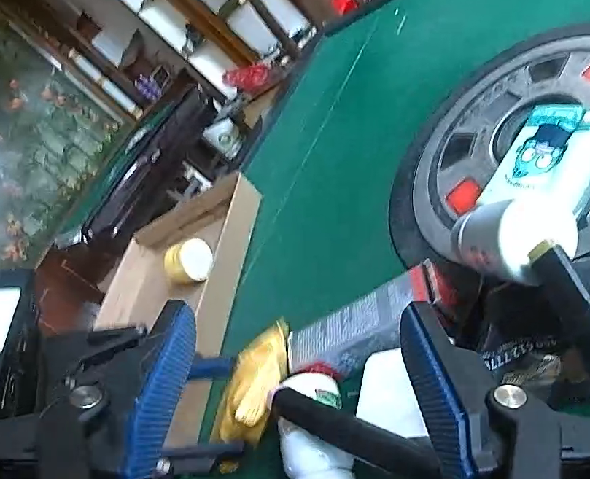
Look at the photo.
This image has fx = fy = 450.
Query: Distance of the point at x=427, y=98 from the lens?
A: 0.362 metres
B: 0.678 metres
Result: A
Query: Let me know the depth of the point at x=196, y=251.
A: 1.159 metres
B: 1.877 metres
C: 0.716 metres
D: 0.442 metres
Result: D
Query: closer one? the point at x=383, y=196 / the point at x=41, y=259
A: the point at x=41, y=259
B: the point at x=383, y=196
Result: B
